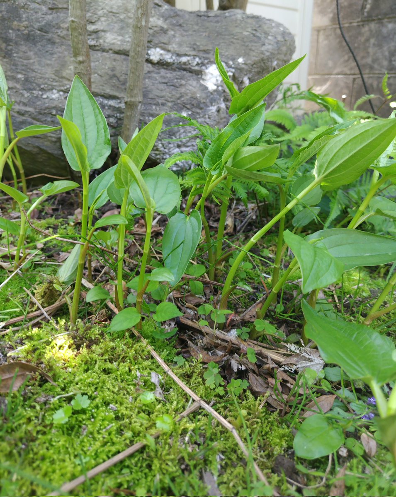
Does the gap between the lens and the dry stick near <190, 393> exceed 700 millimetres?
a. Yes
b. No
b
Does the gap between the lens and the heart-shaped leaf near <86, 127> exceed 640 millimetres?
a. No
b. Yes
a
Does the gap between the lens and the dry brown leaf near <321, 404> exceed 200 millimetres?
a. Yes
b. No
a
Does the gap between the lens and the green stem near <256, 239> exceed 200 millimetres?
a. Yes
b. No
a
Does the gap between the lens and the point at <84, 420> exceed 700 millimetres?
a. No
b. Yes
a
Does the gap between the lens and the point at <217, 149> exceed 600 millimetres?
a. No
b. Yes
a
camera to the point at <80, 62> distance pls
a. 964 millimetres
b. 530 millimetres
c. 292 millimetres
d. 161 millimetres
b
